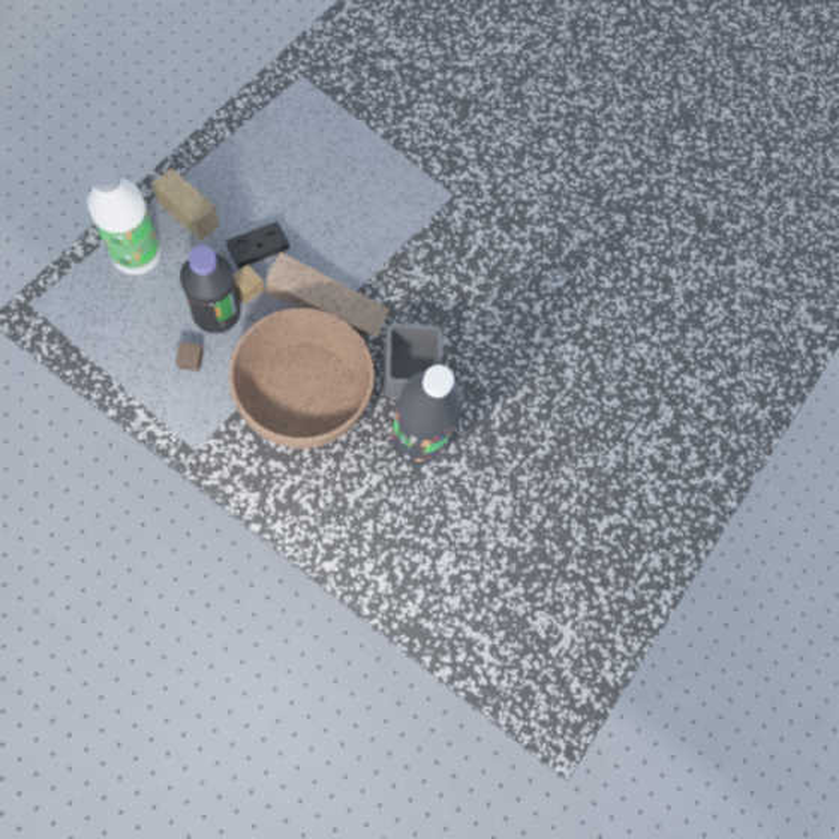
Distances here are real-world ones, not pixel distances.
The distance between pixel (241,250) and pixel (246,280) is 56 mm.
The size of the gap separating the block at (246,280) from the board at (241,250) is 14 mm.
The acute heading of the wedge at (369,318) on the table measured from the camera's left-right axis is 20 degrees.
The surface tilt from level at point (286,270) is 15 degrees.
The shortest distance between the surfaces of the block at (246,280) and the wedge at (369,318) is 7 mm.
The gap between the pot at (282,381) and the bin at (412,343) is 17 mm.
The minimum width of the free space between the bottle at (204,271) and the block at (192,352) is 29 mm.
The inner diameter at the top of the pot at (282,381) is 162 mm.
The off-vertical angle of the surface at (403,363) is 90 degrees.
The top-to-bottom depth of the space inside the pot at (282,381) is 63 mm.
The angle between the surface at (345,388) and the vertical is 90 degrees.
